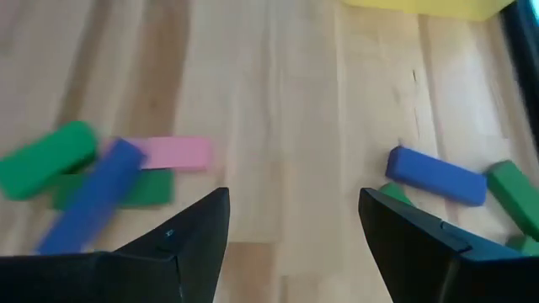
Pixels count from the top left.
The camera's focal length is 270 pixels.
Which way should I jog the tool to line it up with the green block at (x=30, y=167), left or right? Answer in a sentence. The green block at (x=30, y=167) is positioned to the gripper's left.
What's the distance between the gripper's fingertips and the pink block at (x=182, y=152)? (in cm) Reply in plain English. Distance from the fingertips to the pink block at (x=182, y=152): 11.5 cm.
Determine whether the slim purple-blue rectangular block at (x=416, y=169) is positioned to the right of the gripper in the frame. Yes
